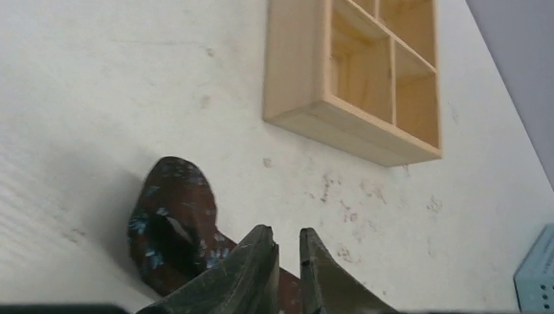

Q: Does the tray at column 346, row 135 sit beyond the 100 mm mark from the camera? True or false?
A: true
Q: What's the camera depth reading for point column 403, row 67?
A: Around 351 mm.
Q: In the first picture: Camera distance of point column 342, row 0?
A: About 277 mm.
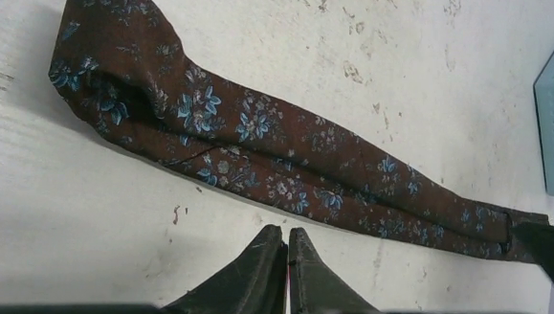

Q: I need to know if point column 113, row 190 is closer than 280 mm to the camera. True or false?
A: true
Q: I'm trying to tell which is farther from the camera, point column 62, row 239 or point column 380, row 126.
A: Point column 380, row 126 is farther.
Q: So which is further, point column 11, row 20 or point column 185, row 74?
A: Point column 185, row 74, it's more distant.
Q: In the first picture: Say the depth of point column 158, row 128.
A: 227 mm, roughly.
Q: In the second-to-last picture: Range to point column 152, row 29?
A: Close to 235 mm.
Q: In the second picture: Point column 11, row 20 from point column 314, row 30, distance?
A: 156 mm or so.
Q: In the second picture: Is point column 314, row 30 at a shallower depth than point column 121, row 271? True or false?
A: false
